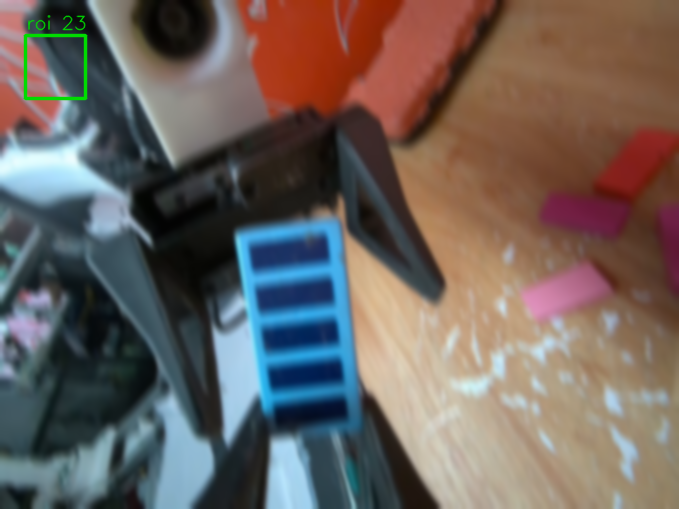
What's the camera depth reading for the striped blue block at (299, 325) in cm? around 8.2 centimetres
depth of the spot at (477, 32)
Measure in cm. around 46.8 centimetres
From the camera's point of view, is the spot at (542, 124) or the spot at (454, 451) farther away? the spot at (542, 124)
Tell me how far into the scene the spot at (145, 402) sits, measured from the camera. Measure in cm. around 68.2 centimetres
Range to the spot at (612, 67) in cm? around 33.6 centimetres
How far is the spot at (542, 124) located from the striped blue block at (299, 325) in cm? around 41.1 centimetres
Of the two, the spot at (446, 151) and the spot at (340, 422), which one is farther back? the spot at (446, 151)
